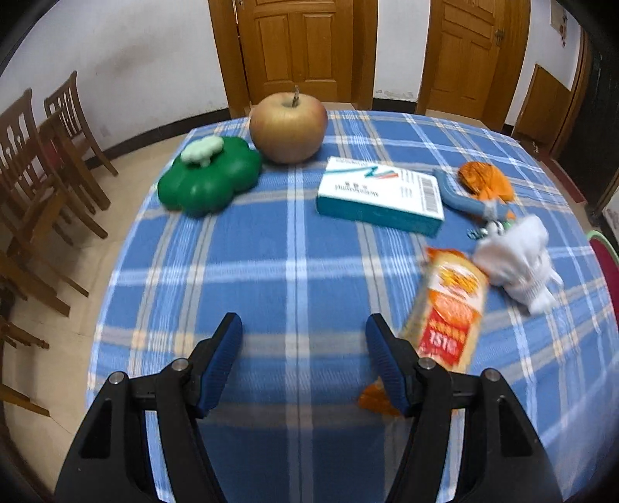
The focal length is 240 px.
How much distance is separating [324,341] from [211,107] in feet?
5.739

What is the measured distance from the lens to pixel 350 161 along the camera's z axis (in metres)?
0.174

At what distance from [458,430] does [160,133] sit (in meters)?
2.058

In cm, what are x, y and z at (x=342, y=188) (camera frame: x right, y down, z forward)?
(2.4, -4.6, 15.6)

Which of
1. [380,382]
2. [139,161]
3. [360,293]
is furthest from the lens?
[139,161]

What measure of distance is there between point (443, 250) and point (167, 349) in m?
0.177

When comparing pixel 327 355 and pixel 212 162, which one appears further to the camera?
pixel 212 162

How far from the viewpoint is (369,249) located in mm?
151

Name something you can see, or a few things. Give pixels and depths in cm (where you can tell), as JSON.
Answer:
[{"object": "orange snack wrapper", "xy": [448, 310], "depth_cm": 10.2}, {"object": "crumpled white tissue", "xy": [518, 263]}, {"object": "blue plaid tablecloth", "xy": [270, 271], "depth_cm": 14.5}, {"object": "green clover-shaped toy", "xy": [208, 180], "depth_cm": 16.3}, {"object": "apple", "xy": [288, 128], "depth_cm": 16.6}]

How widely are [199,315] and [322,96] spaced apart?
1.866 m

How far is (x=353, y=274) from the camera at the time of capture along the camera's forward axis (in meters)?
0.142

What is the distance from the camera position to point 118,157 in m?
1.460

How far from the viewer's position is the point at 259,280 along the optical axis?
0.142 metres

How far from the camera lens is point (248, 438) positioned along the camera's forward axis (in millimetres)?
91

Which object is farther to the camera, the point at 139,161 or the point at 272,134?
the point at 139,161

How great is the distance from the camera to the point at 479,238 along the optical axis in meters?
0.152

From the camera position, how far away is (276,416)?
0.098 meters

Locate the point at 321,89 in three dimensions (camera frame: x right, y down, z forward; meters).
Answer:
(0.110, -1.239, 1.462)
